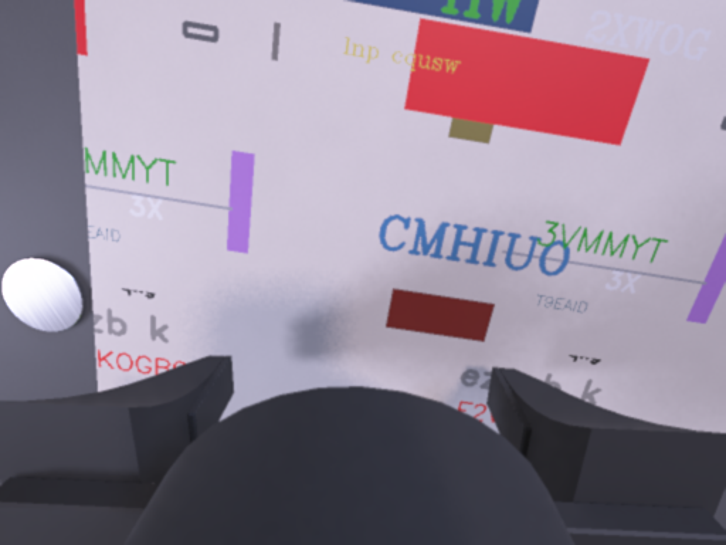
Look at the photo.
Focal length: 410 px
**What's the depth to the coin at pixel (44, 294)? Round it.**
roughly 12 cm

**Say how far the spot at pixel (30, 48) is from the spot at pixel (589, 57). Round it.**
roughly 14 cm

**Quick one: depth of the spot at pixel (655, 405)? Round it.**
roughly 13 cm

